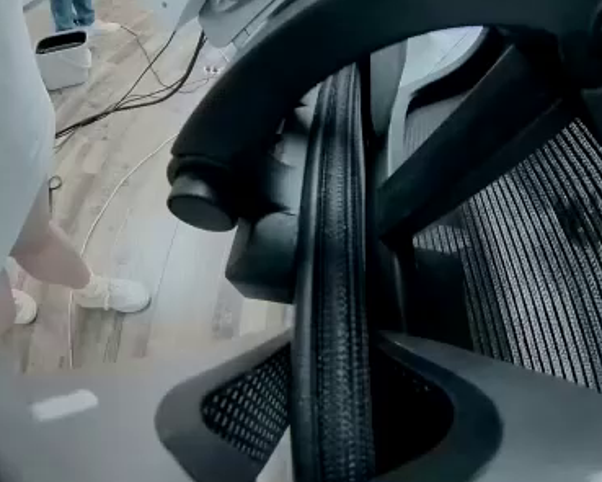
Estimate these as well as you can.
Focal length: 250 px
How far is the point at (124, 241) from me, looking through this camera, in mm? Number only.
957
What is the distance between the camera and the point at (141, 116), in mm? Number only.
1158
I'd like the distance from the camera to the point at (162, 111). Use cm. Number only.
122.2
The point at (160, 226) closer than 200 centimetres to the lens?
yes
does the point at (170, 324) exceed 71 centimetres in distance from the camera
yes
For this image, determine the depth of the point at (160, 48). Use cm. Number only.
136.4
